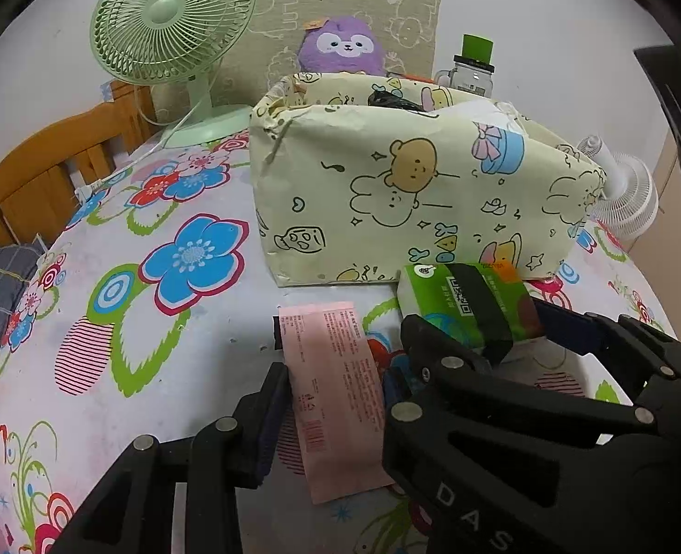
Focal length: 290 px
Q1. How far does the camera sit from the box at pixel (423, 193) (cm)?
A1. 11.1 cm

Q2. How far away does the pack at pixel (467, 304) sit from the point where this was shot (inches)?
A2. 4.9 in

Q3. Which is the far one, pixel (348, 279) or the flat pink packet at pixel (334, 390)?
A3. pixel (348, 279)

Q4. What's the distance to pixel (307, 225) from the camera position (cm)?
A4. 12.1 cm

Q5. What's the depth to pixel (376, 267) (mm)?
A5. 147 mm

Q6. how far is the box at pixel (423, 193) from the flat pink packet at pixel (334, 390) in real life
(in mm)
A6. 89 mm

